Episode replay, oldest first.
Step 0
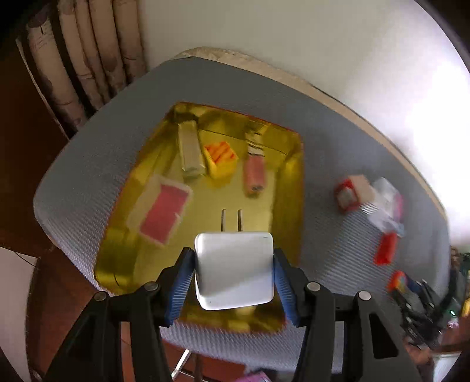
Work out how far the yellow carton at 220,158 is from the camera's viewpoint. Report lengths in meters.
0.211 metres
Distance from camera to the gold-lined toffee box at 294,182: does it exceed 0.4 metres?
no
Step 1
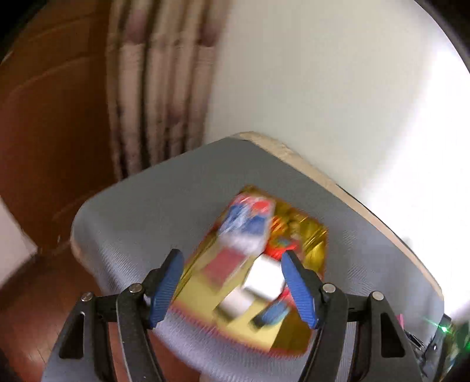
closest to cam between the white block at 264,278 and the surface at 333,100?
the white block at 264,278
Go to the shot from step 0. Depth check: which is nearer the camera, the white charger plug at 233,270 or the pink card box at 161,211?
the white charger plug
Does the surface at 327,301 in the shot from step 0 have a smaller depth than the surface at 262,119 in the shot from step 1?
yes
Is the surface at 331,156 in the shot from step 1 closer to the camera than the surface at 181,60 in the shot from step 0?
no
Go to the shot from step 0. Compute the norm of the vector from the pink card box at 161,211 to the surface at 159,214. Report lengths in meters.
0.004 metres
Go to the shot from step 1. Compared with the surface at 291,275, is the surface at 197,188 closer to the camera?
no
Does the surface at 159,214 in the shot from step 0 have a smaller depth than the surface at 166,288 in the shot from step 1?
no
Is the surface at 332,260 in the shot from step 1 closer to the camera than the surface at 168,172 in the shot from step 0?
no
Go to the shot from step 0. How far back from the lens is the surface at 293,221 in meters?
0.184 metres
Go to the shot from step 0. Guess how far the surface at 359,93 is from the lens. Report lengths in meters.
0.331 metres
